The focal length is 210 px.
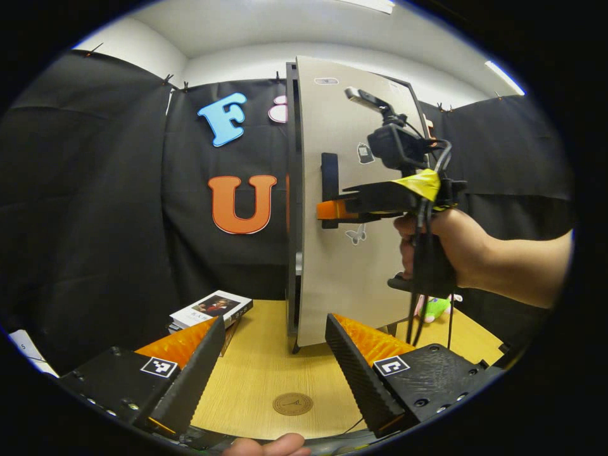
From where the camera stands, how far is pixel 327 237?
35.9 cm

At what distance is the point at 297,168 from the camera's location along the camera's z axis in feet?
1.326

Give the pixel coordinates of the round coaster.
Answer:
(292,403)

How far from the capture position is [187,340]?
0.297ft

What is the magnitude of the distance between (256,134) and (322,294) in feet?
2.838

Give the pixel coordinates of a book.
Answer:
(211, 308)

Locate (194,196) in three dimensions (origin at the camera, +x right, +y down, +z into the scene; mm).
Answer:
(-502, -171, 825)

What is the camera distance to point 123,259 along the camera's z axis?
565 millimetres

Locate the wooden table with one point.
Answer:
(262, 367)

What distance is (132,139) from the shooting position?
0.548m

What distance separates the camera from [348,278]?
386 mm

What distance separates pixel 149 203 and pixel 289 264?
727mm

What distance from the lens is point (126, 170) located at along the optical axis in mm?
560

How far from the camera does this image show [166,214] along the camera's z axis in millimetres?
800

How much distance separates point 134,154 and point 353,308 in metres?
1.010

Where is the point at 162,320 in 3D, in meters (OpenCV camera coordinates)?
(-0.685, 0.527, 0.724)

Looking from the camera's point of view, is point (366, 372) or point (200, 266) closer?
point (366, 372)

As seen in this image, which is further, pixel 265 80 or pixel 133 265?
pixel 265 80

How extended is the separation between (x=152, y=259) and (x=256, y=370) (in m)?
0.697
